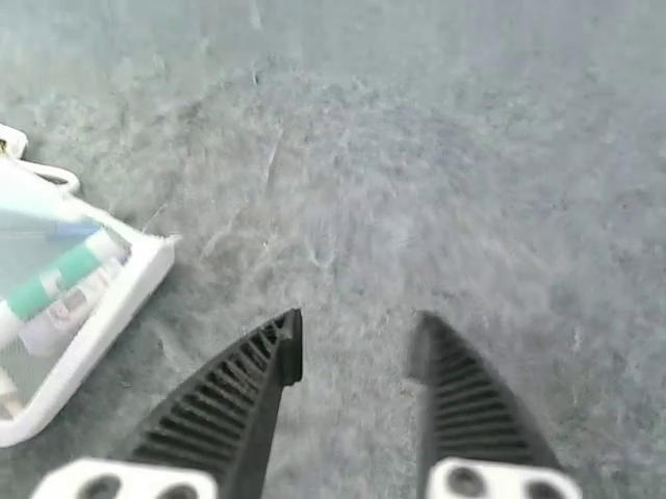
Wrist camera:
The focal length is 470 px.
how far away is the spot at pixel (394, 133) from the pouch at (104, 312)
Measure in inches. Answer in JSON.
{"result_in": 8.1}
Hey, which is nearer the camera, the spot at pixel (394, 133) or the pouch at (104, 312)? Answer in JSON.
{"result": "pouch at (104, 312)"}
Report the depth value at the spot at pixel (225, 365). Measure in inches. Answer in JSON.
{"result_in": 4.2}
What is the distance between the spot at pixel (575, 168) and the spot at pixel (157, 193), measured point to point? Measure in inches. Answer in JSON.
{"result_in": 10.5}
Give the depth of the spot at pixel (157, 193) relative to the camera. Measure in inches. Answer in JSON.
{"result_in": 12.0}
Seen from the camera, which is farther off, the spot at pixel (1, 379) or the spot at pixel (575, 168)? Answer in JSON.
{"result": "spot at pixel (575, 168)"}
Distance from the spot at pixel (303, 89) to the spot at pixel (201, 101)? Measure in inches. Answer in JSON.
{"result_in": 2.9}
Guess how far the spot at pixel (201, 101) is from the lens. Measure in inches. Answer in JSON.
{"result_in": 13.4}
